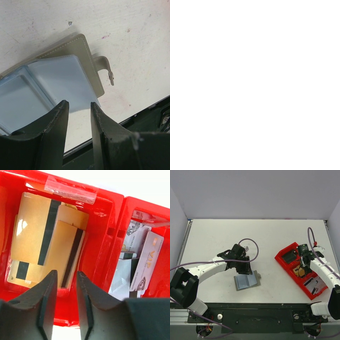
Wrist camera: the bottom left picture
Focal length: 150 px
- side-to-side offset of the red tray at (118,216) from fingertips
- 1.9 inches right
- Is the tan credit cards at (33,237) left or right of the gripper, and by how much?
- 1.6 inches left
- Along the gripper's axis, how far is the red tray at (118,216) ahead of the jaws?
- 1.5 inches
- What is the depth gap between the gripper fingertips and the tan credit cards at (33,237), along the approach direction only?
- 2.3 inches
